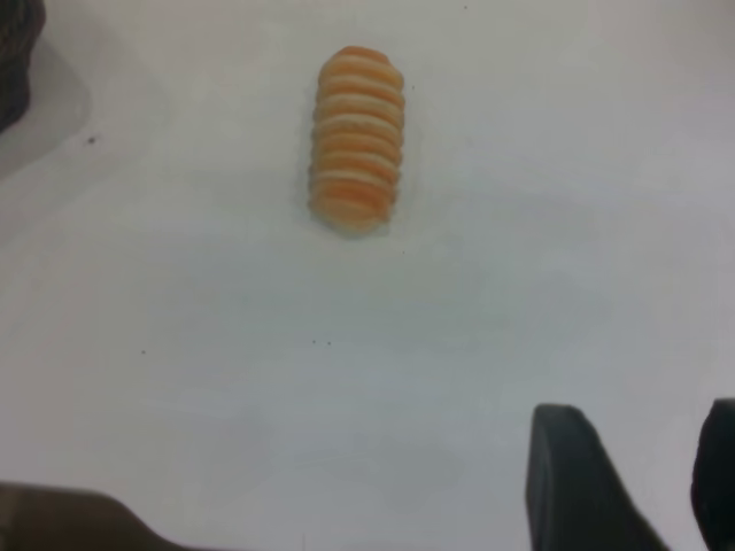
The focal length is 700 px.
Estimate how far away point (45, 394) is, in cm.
42.4
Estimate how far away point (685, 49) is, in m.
0.567
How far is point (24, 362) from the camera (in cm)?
43.2
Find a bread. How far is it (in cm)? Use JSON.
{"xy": [357, 138], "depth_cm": 46.3}
